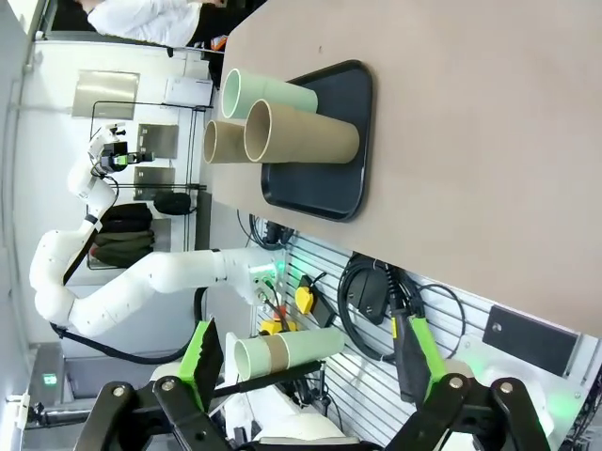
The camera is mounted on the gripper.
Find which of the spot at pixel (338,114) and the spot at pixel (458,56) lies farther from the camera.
spot at pixel (338,114)
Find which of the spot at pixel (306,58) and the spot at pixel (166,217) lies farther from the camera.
spot at pixel (166,217)
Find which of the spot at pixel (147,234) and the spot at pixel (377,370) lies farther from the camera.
spot at pixel (147,234)
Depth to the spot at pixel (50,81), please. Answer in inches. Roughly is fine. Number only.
118
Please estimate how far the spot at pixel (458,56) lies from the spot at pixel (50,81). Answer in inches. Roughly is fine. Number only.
178
